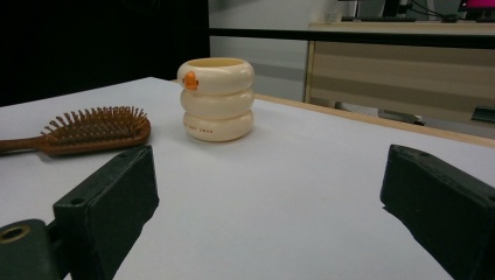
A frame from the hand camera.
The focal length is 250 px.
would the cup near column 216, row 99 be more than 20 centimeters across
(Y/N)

N

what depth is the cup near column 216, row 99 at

about 12.6 inches

